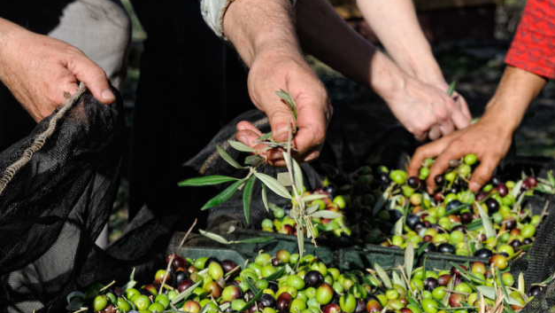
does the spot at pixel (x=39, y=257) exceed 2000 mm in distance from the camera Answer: no
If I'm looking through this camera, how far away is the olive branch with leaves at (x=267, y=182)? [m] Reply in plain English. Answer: The olive branch with leaves at (x=267, y=182) is at a depth of 1.001 m.
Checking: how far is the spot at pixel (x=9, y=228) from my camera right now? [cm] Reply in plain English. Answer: The spot at pixel (x=9, y=228) sits 94.9 cm from the camera.
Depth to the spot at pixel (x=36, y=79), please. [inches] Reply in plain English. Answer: Along the camera's viewing axis, the spot at pixel (x=36, y=79) is 40.0 in out.
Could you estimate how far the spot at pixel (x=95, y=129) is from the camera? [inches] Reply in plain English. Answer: The spot at pixel (x=95, y=129) appears at a camera distance of 39.5 in.
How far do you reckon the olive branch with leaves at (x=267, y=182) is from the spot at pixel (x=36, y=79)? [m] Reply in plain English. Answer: Measured in 3D, the distance from the olive branch with leaves at (x=267, y=182) to the spot at pixel (x=36, y=79) is 0.260 m.
